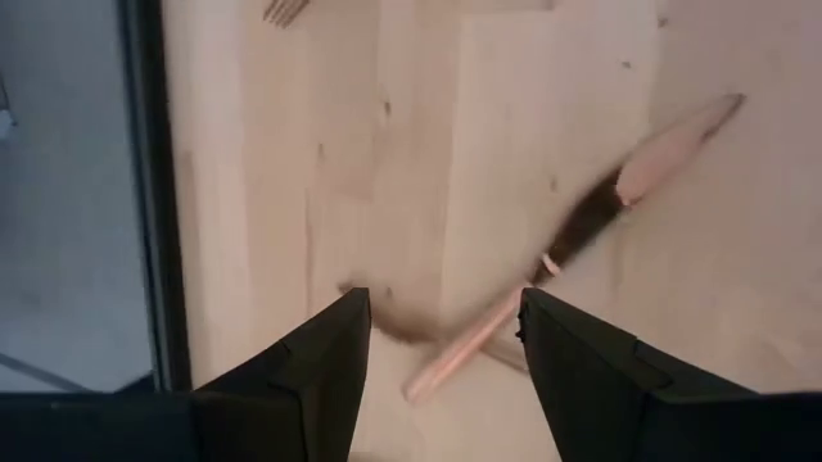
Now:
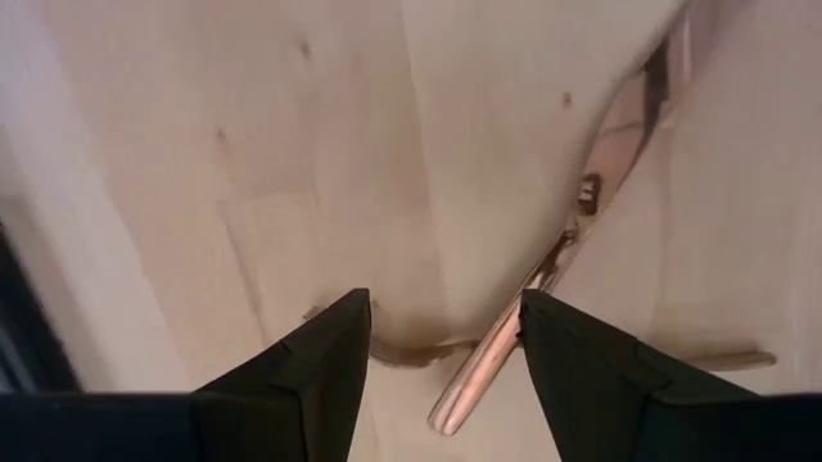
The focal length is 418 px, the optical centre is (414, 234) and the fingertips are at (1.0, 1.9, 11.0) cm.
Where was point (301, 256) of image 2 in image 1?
[349, 241]
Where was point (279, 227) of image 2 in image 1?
[340, 218]
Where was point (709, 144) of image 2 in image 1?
[656, 242]
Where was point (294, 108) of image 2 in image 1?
[371, 143]
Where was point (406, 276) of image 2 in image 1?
[415, 274]
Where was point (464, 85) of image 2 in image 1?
[485, 155]
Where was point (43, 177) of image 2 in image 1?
[207, 144]
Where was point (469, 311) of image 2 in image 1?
[454, 311]
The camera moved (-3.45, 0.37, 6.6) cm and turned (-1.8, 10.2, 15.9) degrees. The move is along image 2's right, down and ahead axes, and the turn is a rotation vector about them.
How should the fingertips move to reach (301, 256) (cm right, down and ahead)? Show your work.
Match in image 1: (349, 241)
Lens distortion: small
With the camera's turn undone = (349, 241) rotated by (1.8, -10.2, -15.9) degrees = (274, 257)
Parallax in x = 274 - 301 = -27 px
Pixels from centre = 274 - 414 = -140 px
Depth = (focal length * move right - pixels from centre * move ahead) / parallax = (418 * (-3.45) - (-140) * 6.6) / (-27) = (-1442.1 - (-924)) / (-27) = -518.1 / (-27) = 19.2 cm
Right of the camera = (x - centre x) * depth / focal length = (301 - 414) * 19.2 / 418 = -5.2 cm
Down from the camera = (y - centre y) * depth / focal length = (256 - 234) * 19.2 / 418 = 1.0 cm
Offset = (right, down, depth) - fingertips = (-5.2, 1.0, 19.2) - (1.0, 1.9, 11.0) = (-6.2, -0.9, 8.2) cm
Between the fingers? no
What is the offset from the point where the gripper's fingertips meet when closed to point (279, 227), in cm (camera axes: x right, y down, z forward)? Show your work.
Match in image 1: (340, 218)
Lens distortion: small
With the camera's turn undone = (340, 218) rotated by (1.8, -10.2, -15.9) degrees = (257, 236)
Parallax in x = 257 - 279 = -22 px
Pixels from centre = 257 - 414 = -157 px
Depth = (focal length * move right - pixels from centre * move ahead) / parallax = (418 * (-3.45) - (-157) * 6.6) / (-22) = (-1442.1 - (-1036.2)) / (-22) = -405.9 / (-22) = 18.4 cm
Right of the camera = (x - centre x) * depth / focal length = (279 - 414) * 18.4 / 418 = -5.9 cm
Down from the camera = (y - centre y) * depth / focal length = (227 - 234) * 18.4 / 418 = -0.3 cm
Offset = (right, down, depth) - fingertips = (-5.9, -0.3, 18.4) - (1.0, 1.9, 11.0) = (-6.9, -2.2, 7.4) cm
Between the fingers? no
